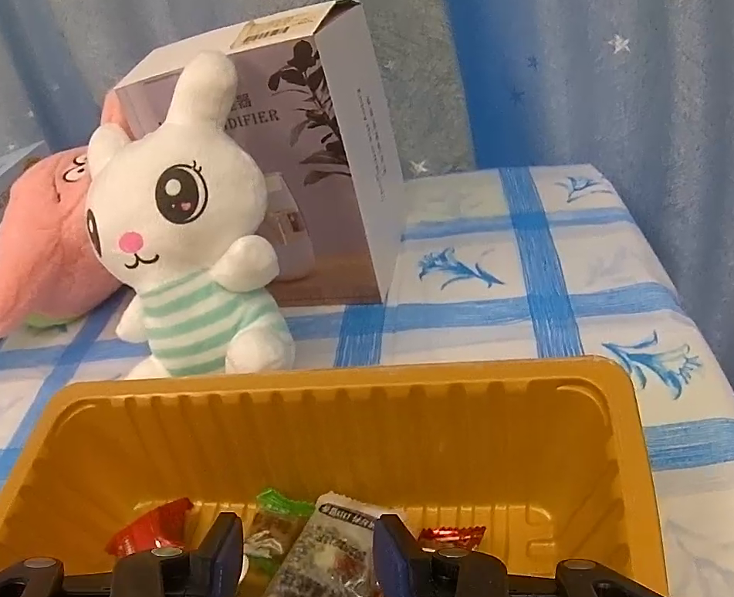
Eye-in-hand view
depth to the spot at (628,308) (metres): 0.338
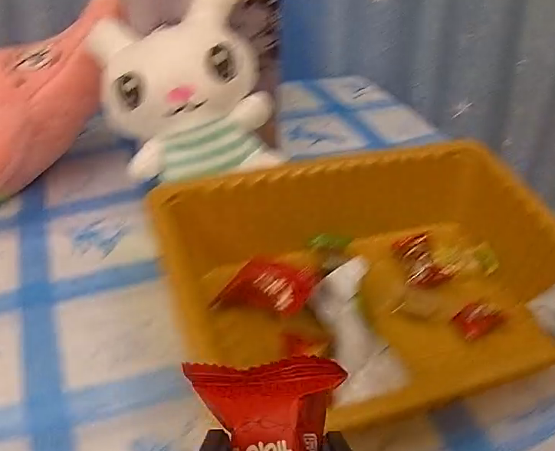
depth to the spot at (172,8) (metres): 0.459
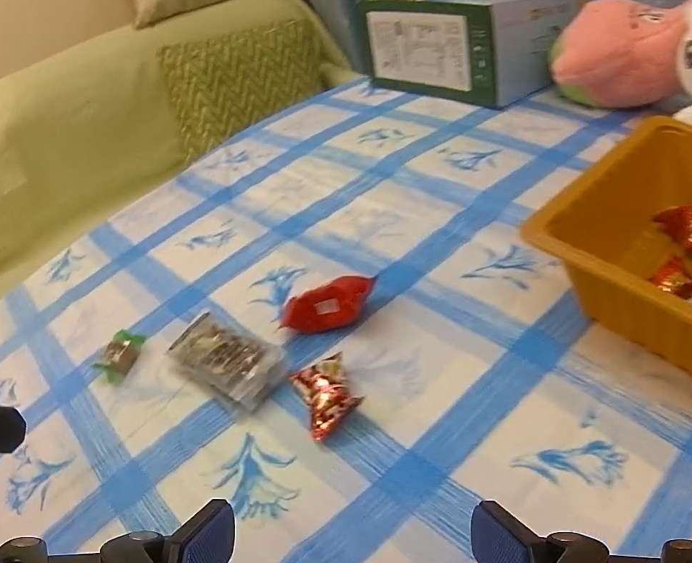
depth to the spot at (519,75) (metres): 0.585
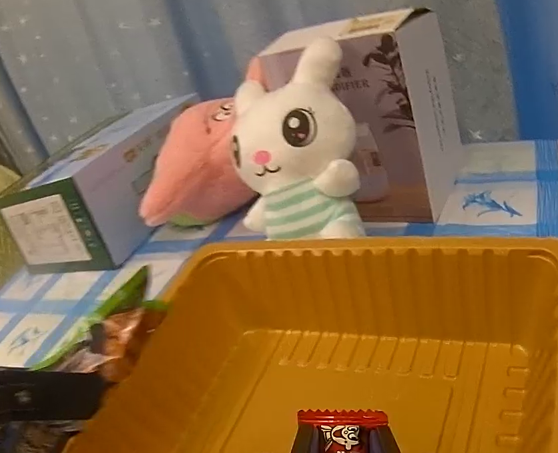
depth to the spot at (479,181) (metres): 0.492
